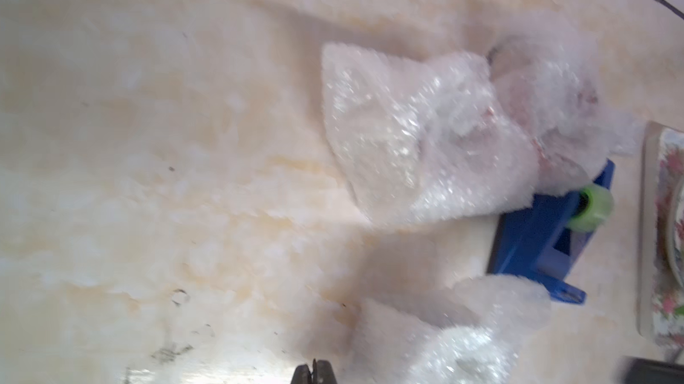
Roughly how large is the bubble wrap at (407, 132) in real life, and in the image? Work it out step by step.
Real size ≈ 14.2 cm
Endpoints: (326, 135), (520, 129)
Apparent size = √((520 - 326)² + (135 - 129)²) = 194 px
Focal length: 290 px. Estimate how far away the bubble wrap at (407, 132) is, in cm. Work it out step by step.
Distance from the camera = focal length · real size / apparent size = 290 · 14.2 / 194 = 21.2 cm
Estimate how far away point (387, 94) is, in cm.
18.9
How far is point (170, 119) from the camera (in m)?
0.222
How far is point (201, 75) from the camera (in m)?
0.229
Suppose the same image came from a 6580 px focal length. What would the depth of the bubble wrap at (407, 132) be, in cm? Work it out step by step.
Distance from the camera = focal length · real size / apparent size = 6580 · 14.2 / 194 = 481.6 cm
